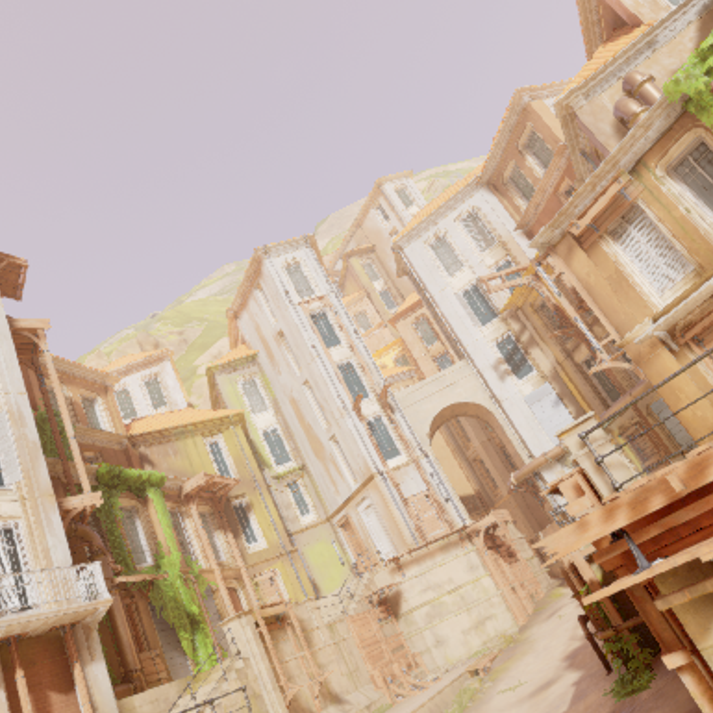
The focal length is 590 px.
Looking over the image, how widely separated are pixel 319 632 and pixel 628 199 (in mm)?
17363

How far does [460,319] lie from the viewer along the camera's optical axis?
35151mm

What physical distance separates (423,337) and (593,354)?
23.8 metres

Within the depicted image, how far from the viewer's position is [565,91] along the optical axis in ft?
71.4

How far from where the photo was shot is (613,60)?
69.8 feet

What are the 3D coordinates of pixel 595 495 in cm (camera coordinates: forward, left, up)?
(746, -298, -178)

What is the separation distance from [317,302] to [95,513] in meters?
18.8

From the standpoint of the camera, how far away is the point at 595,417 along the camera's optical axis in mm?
7630

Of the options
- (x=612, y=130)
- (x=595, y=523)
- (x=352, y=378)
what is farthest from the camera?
(x=352, y=378)

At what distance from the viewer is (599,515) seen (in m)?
6.23

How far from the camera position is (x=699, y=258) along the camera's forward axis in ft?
56.6

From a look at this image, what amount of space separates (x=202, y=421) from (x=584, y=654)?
71.3 ft

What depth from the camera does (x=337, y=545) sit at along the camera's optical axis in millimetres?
33406

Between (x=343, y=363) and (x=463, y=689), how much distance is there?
19.1 meters

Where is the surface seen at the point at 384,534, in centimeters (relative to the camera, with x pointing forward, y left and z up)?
(3066, -143, -951)

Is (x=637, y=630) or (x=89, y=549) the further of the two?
(x=89, y=549)

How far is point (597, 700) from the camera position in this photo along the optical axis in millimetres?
13421

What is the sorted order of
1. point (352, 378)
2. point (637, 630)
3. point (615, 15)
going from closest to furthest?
point (637, 630) < point (615, 15) < point (352, 378)

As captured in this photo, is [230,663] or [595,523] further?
[230,663]

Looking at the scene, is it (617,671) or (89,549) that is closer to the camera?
(617,671)

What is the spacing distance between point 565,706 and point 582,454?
10595mm

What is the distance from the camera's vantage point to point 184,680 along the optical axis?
56.2ft

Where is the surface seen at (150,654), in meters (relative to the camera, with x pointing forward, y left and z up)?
(19.83, 7.35, -10.69)
